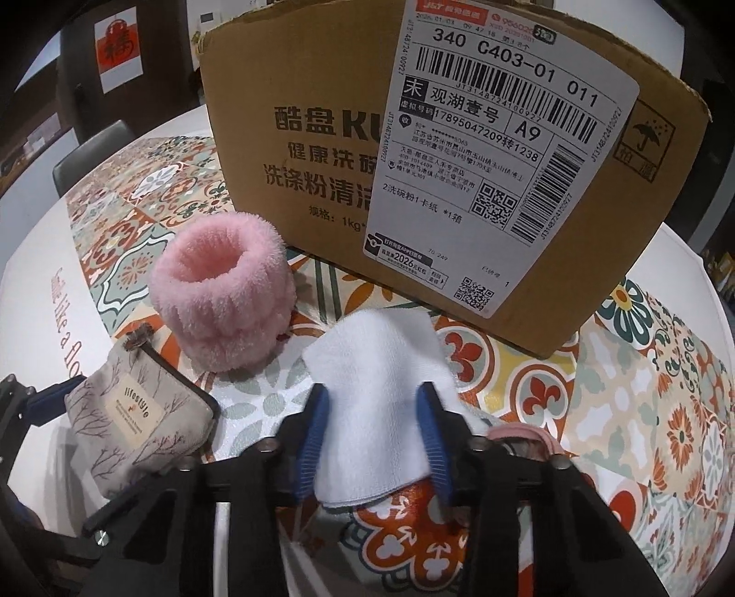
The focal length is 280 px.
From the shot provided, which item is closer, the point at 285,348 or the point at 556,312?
the point at 556,312

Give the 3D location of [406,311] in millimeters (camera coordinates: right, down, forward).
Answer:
(19, -3, 150)

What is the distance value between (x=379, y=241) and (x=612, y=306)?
0.190 metres

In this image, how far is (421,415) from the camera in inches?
4.27

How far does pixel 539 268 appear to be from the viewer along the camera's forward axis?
0.097 m

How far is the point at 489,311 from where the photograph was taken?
5.08 inches

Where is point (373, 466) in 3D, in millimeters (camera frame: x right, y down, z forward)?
(1, 60, 102)

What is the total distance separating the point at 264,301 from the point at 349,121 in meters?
0.081

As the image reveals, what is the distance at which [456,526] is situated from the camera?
91mm

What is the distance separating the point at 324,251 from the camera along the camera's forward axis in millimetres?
162

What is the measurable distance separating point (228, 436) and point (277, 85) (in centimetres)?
16.0

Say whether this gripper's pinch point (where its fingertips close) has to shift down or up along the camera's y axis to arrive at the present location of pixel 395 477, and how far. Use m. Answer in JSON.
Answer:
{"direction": "down", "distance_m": 0.029}

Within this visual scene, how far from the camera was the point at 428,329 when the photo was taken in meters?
0.142

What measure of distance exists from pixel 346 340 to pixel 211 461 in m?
0.089

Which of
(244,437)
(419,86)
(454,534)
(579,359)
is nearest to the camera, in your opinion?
(419,86)

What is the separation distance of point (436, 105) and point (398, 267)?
0.267ft

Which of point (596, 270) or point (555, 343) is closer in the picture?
point (596, 270)

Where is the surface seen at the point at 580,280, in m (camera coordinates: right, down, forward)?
(0.083, -0.014, 0.089)

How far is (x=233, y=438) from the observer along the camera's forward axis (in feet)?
0.366

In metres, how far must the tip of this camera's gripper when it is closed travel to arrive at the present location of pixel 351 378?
0.015

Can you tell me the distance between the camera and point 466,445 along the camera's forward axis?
7.6 cm

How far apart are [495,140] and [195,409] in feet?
0.536

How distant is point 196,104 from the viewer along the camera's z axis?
132.1 cm

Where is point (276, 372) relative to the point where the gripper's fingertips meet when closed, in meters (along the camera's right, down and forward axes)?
(-0.048, -0.009, 0.003)

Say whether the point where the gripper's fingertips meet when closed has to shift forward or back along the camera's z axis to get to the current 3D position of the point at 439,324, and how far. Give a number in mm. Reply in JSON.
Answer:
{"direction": "forward", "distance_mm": 20}

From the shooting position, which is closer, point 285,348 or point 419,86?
point 419,86

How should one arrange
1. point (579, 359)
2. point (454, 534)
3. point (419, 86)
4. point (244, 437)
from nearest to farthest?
point (419, 86) → point (454, 534) → point (244, 437) → point (579, 359)
